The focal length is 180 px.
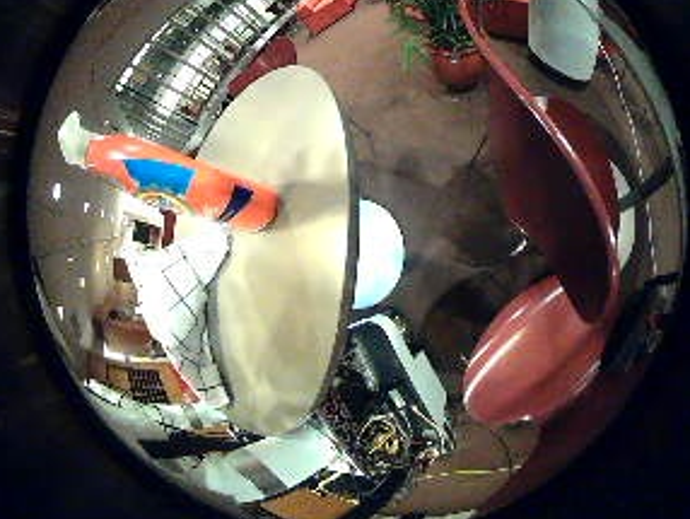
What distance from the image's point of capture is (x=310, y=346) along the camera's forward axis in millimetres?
167

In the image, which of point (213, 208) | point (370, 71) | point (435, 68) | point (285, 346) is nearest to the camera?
point (213, 208)

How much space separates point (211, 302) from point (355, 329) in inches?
18.70

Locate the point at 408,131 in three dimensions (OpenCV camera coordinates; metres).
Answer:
(0.391, -0.758, 0.873)

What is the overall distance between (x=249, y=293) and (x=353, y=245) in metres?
0.161

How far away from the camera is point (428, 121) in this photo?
0.802 metres

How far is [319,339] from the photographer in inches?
6.32

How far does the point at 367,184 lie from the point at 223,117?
0.835m

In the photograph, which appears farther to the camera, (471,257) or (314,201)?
(471,257)

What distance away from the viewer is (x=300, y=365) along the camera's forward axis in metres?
0.175

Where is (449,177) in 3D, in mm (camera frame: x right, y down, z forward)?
(539, -392, 765)

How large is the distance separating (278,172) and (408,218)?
81.4 centimetres

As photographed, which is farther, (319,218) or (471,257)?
(471,257)

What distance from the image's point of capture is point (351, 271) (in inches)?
5.94

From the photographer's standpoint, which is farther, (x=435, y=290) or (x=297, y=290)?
(x=435, y=290)

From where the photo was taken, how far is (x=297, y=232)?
17.8 centimetres

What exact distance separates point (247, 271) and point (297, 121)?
21.0 cm

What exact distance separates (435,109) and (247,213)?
122.4 centimetres

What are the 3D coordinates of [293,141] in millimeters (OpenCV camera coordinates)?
(-69, -144, 191)

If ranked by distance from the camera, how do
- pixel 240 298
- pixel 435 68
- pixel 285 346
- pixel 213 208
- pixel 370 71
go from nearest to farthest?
pixel 213 208 < pixel 285 346 < pixel 240 298 < pixel 435 68 < pixel 370 71

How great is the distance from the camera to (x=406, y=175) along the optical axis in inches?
35.16

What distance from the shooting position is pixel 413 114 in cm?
84.6

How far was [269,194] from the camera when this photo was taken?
18.0 centimetres
